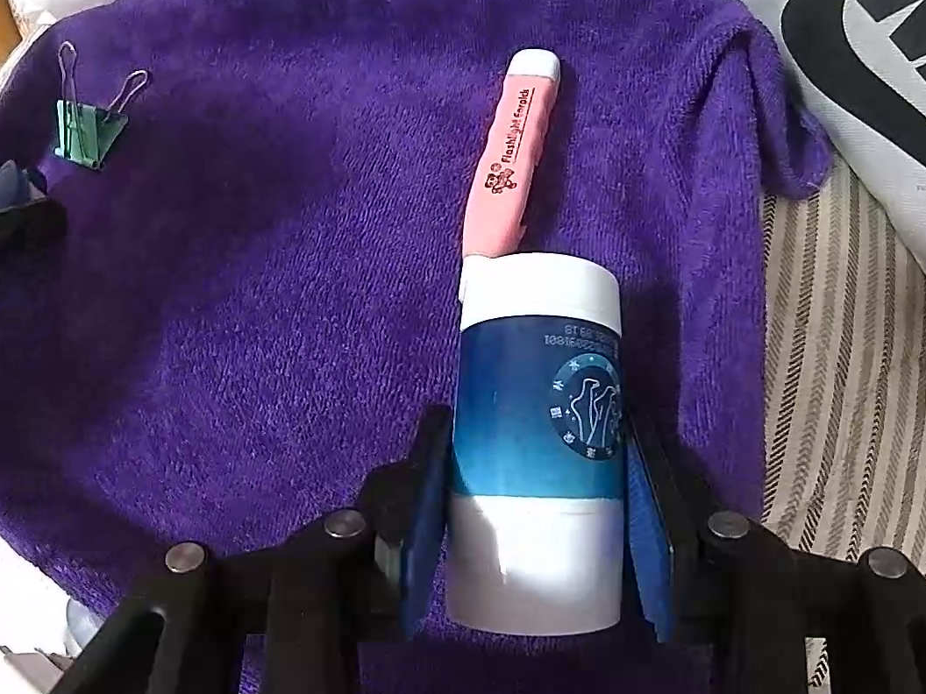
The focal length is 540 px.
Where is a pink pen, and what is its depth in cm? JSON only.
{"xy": [511, 153], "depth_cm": 14.8}
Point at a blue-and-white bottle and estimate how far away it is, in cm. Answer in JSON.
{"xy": [538, 442], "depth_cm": 9.5}
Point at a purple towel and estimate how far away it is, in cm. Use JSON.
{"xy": [262, 302], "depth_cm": 14.3}
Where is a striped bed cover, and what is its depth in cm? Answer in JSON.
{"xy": [876, 347], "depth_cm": 14.2}
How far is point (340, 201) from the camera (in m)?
0.157
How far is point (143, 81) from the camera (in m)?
0.186
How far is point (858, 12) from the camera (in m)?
0.118
